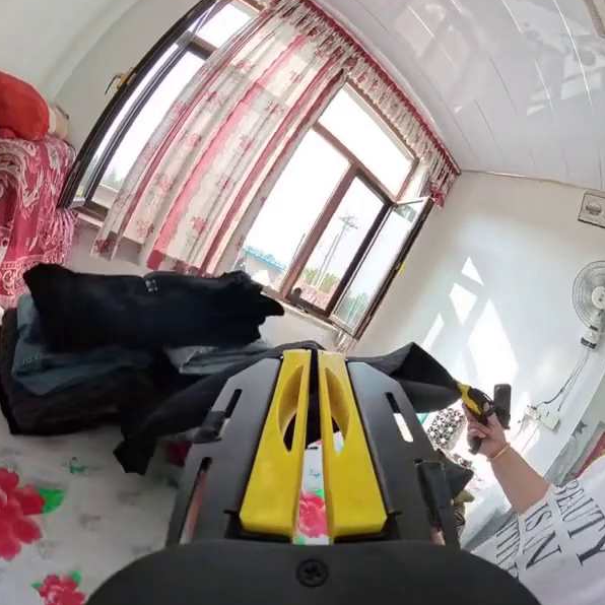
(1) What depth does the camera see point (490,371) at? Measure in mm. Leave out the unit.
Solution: 2232
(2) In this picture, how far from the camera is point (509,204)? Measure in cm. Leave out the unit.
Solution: 255.6
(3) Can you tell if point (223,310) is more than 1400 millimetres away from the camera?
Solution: No
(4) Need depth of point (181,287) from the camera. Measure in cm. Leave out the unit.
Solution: 78.3
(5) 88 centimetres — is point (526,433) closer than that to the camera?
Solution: No
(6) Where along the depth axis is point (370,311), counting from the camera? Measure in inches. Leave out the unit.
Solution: 124.2
